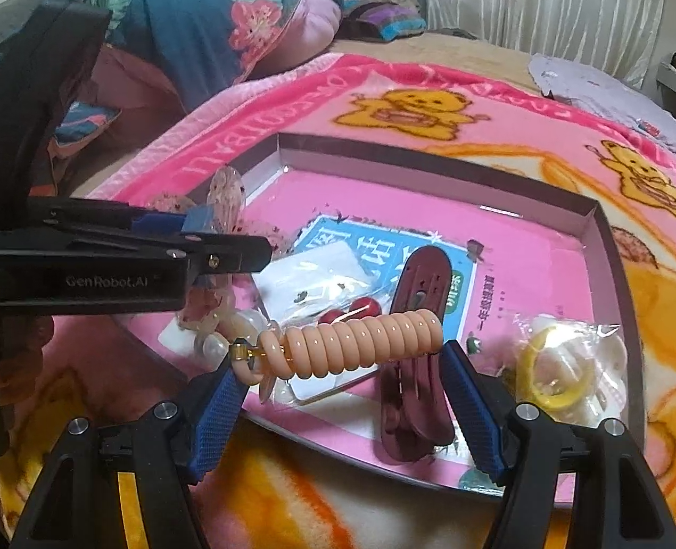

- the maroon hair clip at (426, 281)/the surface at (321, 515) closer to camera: The surface at (321, 515)
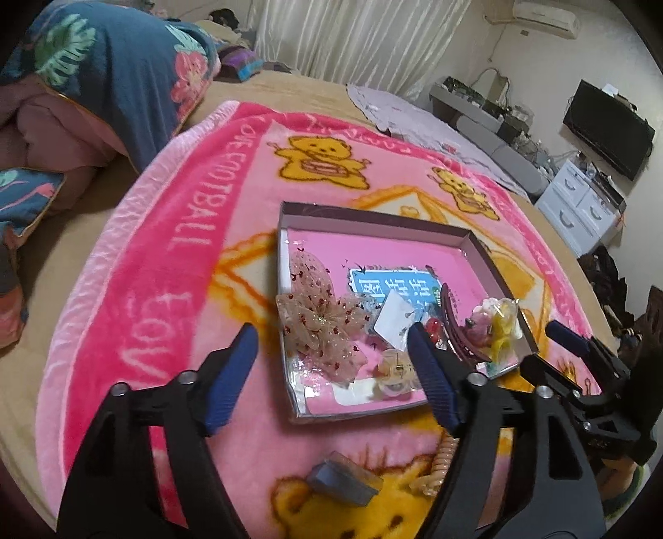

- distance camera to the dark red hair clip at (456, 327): 24.5 cm
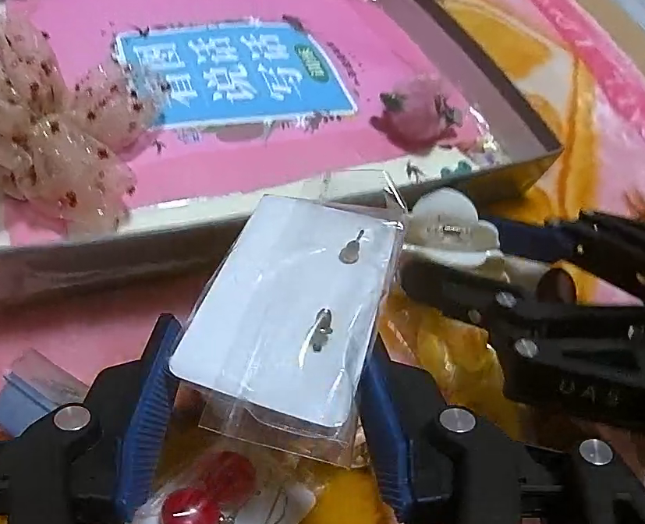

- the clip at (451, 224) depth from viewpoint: 19.9 cm
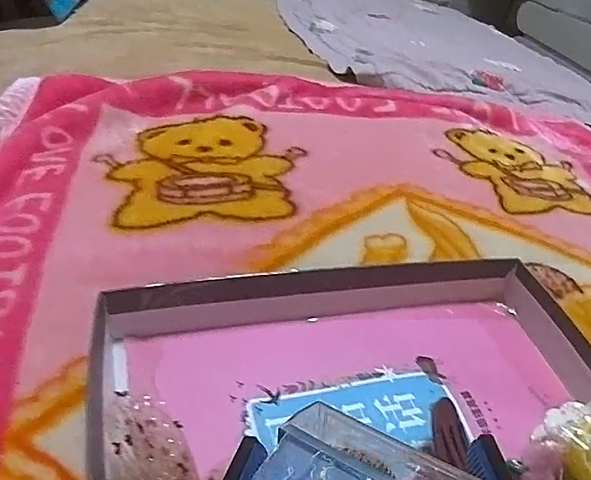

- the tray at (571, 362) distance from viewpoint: 31.5 cm
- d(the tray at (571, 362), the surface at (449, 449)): 13.9 cm
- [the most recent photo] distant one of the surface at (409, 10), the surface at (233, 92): The surface at (409, 10)
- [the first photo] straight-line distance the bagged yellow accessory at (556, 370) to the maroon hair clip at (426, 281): 8.2 cm
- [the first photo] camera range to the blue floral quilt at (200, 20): 34.1 cm
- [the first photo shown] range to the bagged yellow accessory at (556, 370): 10.9 cm
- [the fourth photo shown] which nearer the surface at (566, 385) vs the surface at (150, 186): The surface at (566, 385)
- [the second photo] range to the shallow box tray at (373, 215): 32.4 cm
